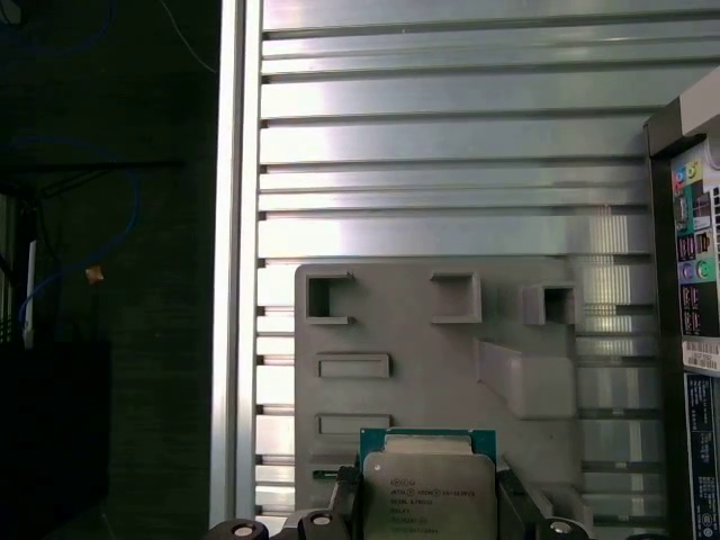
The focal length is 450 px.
how far apart the cpu at pixel (429, 480) and the grey tray at pixel (449, 350)
Options: 9 inches | 19 inches | 4 inches | 2 inches
9 inches
what depth is pixel (487, 307) at
Options: 14 inches | 7 inches | 4 inches | 2 inches
14 inches
Has the cpu at pixel (429, 480) got more than 6 inches of space between it and the camera?
Options: Yes | No
No
Along the viewing direction, how far away is the grey tray at pixel (449, 350)?
Options: 14 inches | 21 inches
14 inches
depth from camera for pixel (32, 110)
Options: 33 inches | 80 inches | 124 inches | 51 inches
51 inches
